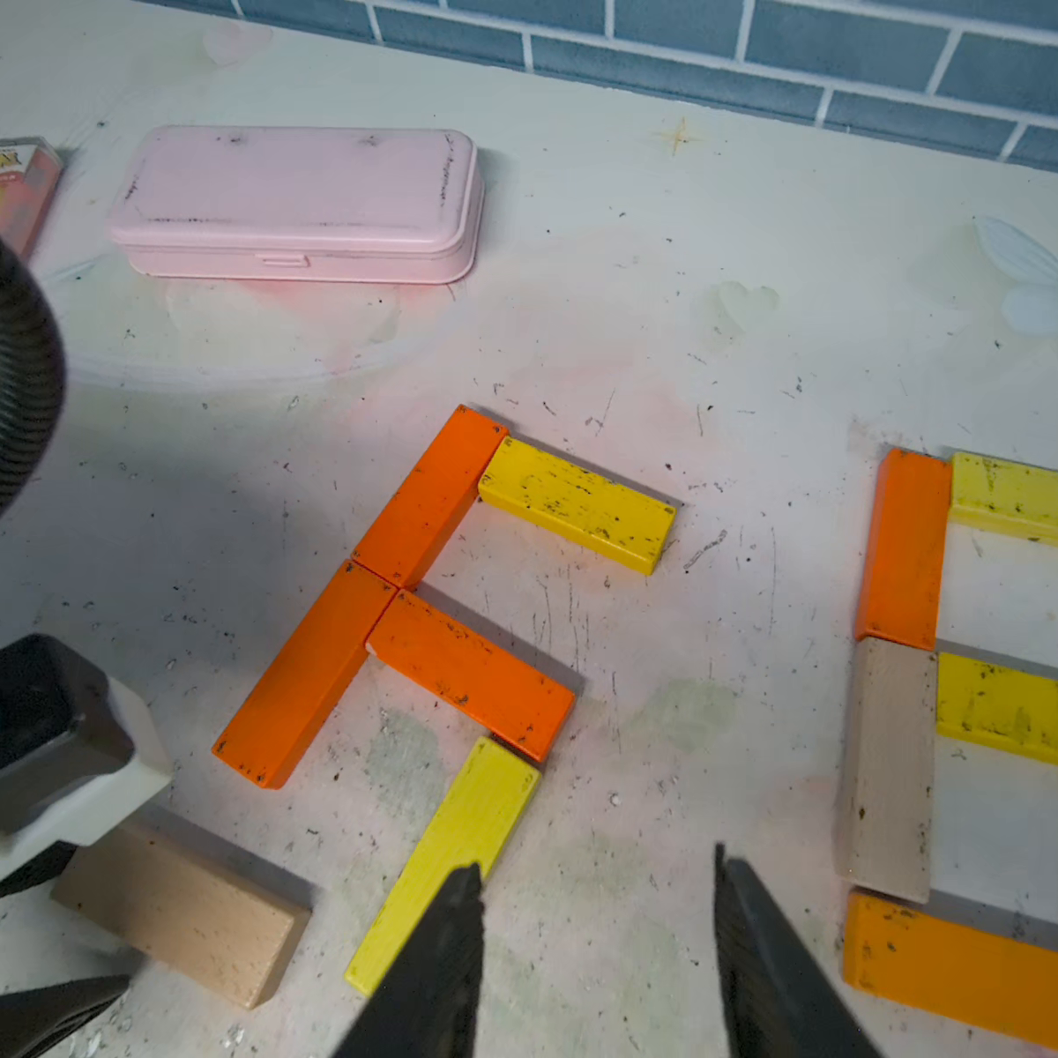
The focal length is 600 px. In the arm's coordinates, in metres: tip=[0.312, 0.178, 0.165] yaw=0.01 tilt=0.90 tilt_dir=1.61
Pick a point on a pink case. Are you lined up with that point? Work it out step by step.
Pink case: pixel (238, 204)
Going straight down, the gripper lands at: (602, 865)
Offset right in the picture: about -0.200 m
Offset up in the picture: about 0.307 m
Picture right, in the arm's axes = (cos(yaw), sin(yaw)) = (cos(0.01), sin(0.01)) = (1.000, 0.010)
Picture up, in the arm's axes = (-sin(yaw), cos(yaw)) = (-0.010, 1.000)
Move = offset right * picture right + offset up * picture up = -0.200 * (1.000, 0.010) + 0.307 * (-0.010, 1.000) = (-0.203, 0.305) m
Goal = tip + move = (0.312, 0.178) + (-0.203, 0.305) = (0.109, 0.483) m
Distance to move = sqrt((-0.203)^2 + 0.305^2) = 0.366 m
Lined up (within 0.02 m)? 0.366 >= 0.02, so no
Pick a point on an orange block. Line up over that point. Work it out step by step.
Orange block: pixel (268, 736)
Going straight down, the gripper lands at: (602, 865)
Offset right in the picture: about -0.136 m
Offset up in the picture: about 0.043 m
Picture right, in the arm's axes = (cos(yaw), sin(yaw)) = (cos(0.01), sin(0.01)) = (1.000, 0.010)
Picture up, in the arm's axes = (-sin(yaw), cos(yaw)) = (-0.010, 1.000)
Move = offset right * picture right + offset up * picture up = -0.136 * (1.000, 0.010) + 0.043 * (-0.010, 1.000) = (-0.136, 0.042) m
Goal = tip + move = (0.312, 0.178) + (-0.136, 0.042) = (0.176, 0.220) m
Distance to move = sqrt((-0.136)^2 + 0.042^2) = 0.142 m
Lined up before the move (within 0.02 m)? 0.142 >= 0.02, so no
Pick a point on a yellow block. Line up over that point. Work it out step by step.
Yellow block: pixel (603, 516)
Going straight down, the gripper lands at: (602, 865)
Offset right in the picture: about 0.002 m
Offset up in the picture: about 0.136 m
Picture right, in the arm's axes = (cos(yaw), sin(yaw)) = (cos(0.01), sin(0.01)) = (1.000, 0.010)
Picture up, in the arm's axes = (-sin(yaw), cos(yaw)) = (-0.010, 1.000)
Move = offset right * picture right + offset up * picture up = 0.002 * (1.000, 0.010) + 0.136 * (-0.010, 1.000) = (0.001, 0.136) m
Goal = tip + move = (0.312, 0.178) + (0.001, 0.136) = (0.313, 0.314) m
Distance to move = sqrt(0.001^2 + 0.136^2) = 0.136 m
Lined up before the move (within 0.02 m)? 0.136 >= 0.02, so no
